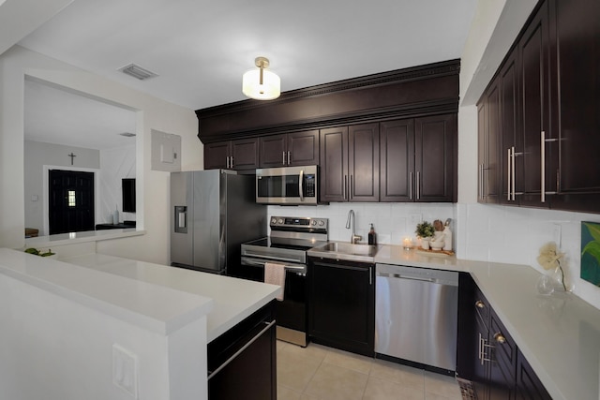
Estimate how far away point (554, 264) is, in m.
1.487
